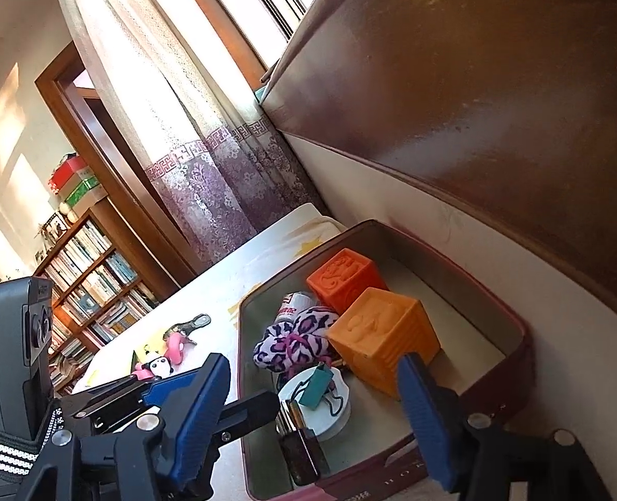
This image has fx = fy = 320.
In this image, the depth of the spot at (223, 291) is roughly 56.6 centimetres.
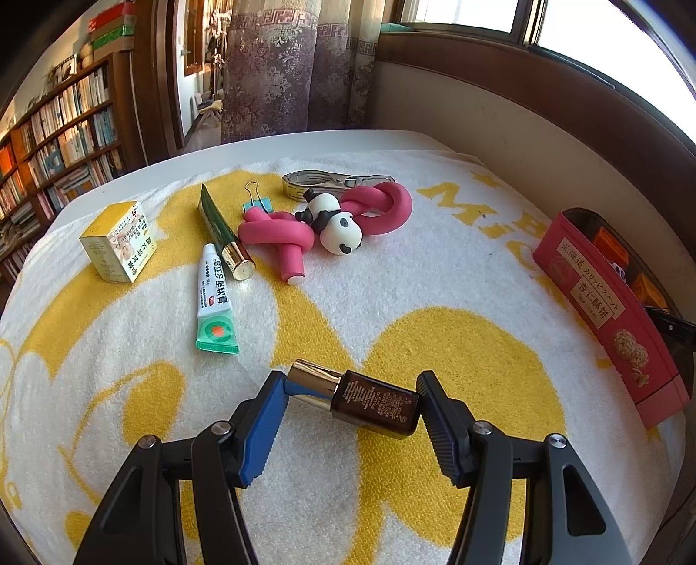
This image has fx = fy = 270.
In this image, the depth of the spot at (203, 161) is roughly 31.5 centimetres.
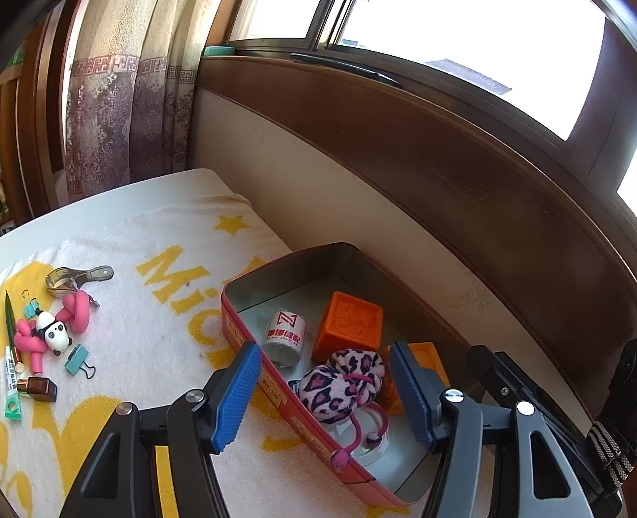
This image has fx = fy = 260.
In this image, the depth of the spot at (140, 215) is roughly 34.9 centimetres.
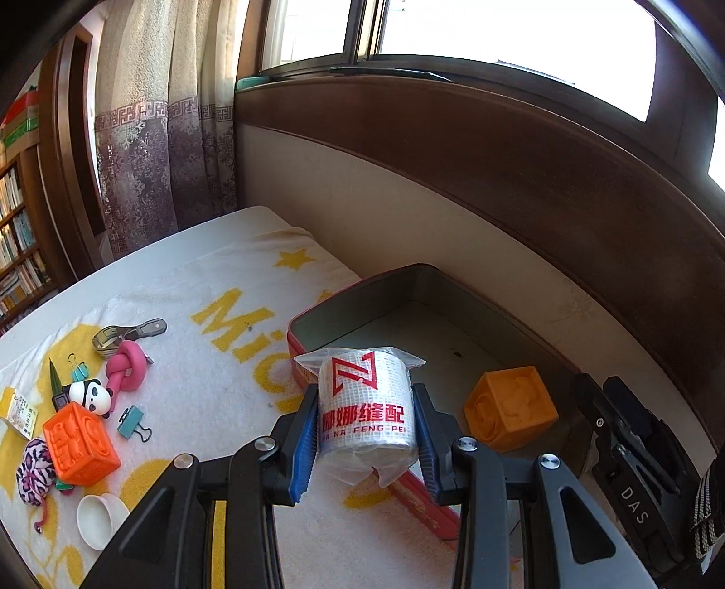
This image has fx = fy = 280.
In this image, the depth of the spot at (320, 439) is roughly 9.2 centimetres.
